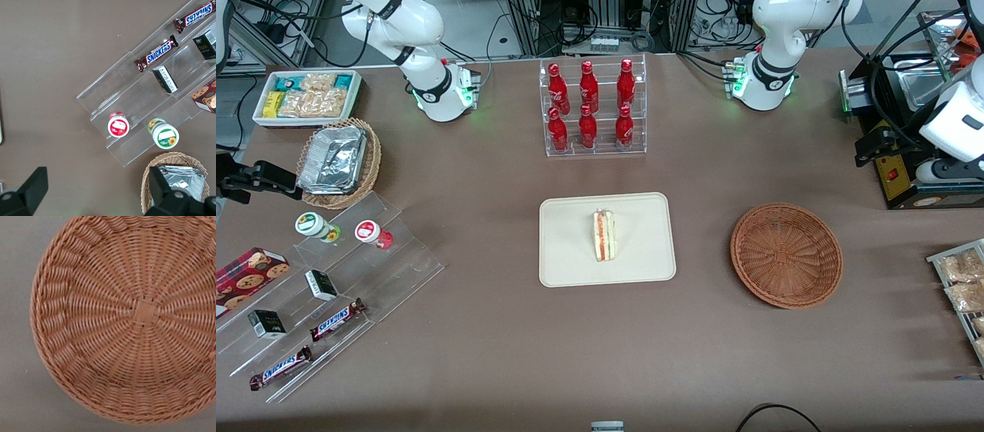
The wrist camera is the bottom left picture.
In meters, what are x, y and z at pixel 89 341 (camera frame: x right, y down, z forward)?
(-0.025, 0.025, 0.592)

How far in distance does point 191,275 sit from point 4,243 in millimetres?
256

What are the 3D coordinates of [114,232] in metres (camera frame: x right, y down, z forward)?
(0.010, -0.116, 0.571)

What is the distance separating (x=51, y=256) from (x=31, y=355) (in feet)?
0.506

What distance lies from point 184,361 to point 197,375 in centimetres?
2.9

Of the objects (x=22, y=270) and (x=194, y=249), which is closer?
(x=194, y=249)

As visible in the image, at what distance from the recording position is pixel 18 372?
0.623 metres

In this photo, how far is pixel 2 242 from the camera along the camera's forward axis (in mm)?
604

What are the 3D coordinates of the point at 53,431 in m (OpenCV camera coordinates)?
(-0.082, 0.162, 0.628)

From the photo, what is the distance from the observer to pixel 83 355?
59.5 centimetres

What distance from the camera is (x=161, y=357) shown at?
583mm

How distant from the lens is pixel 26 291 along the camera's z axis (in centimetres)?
60.8

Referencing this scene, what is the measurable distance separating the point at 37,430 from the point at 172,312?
0.880ft

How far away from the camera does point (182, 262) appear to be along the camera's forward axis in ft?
1.852

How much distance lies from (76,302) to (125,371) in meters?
0.116

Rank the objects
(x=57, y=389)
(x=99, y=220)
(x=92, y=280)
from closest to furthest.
(x=99, y=220) < (x=92, y=280) < (x=57, y=389)

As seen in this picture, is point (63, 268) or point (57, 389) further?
point (57, 389)

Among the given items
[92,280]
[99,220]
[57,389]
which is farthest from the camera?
[57,389]

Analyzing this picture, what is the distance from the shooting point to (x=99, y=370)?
59.5cm

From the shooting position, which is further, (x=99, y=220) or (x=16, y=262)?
(x=16, y=262)

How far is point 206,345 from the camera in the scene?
0.574 metres

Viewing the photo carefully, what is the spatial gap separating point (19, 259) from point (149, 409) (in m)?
0.271

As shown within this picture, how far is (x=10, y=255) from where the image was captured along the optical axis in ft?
1.984
